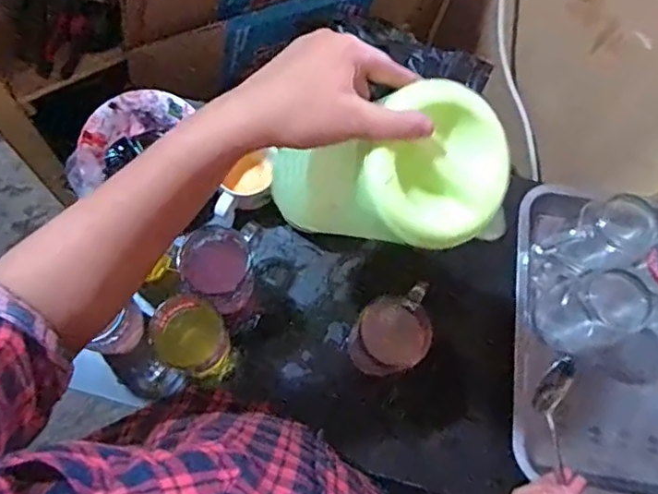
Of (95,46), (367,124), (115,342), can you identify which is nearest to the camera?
(367,124)

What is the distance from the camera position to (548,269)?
742 mm

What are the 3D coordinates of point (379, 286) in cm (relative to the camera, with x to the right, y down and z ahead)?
(5.9, 4.7, 72.2)

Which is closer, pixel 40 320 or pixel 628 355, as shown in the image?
pixel 40 320

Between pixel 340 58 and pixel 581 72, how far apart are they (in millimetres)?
658

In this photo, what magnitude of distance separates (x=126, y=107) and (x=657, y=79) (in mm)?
725

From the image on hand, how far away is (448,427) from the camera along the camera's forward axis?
2.239 feet

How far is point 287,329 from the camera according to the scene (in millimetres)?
708

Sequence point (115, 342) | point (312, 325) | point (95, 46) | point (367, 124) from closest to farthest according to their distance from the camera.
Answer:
point (367, 124) → point (115, 342) → point (312, 325) → point (95, 46)

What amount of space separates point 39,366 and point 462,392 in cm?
47.5

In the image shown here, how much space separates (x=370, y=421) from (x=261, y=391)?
0.131 meters

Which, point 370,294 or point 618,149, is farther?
point 618,149

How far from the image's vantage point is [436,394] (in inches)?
27.29

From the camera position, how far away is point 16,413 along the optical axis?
326 mm

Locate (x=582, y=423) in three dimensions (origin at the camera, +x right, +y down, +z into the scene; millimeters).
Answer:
(292, 205, 721)

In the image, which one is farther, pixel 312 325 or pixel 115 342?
pixel 312 325

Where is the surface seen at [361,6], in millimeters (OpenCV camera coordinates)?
(48, -378, 927)

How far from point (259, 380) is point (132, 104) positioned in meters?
0.377

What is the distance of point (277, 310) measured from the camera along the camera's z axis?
0.712 meters

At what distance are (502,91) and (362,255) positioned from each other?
456 mm

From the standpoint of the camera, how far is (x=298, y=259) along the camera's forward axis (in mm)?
732

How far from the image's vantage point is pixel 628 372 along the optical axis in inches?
28.71

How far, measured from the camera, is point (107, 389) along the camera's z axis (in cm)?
65.3
